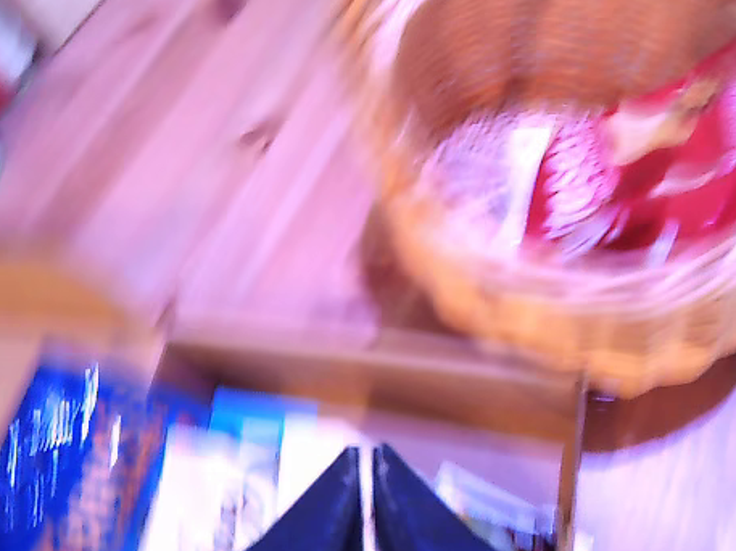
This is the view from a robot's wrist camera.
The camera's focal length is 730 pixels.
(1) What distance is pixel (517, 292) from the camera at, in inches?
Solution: approximately 11.0 in
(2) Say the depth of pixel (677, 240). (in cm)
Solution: approximately 29.8 cm
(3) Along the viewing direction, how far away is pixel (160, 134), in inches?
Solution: approximately 20.7 in
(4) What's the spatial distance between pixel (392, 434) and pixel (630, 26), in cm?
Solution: approximately 23.5 cm
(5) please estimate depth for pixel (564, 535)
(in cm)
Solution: approximately 28.4 cm
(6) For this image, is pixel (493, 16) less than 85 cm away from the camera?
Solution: yes
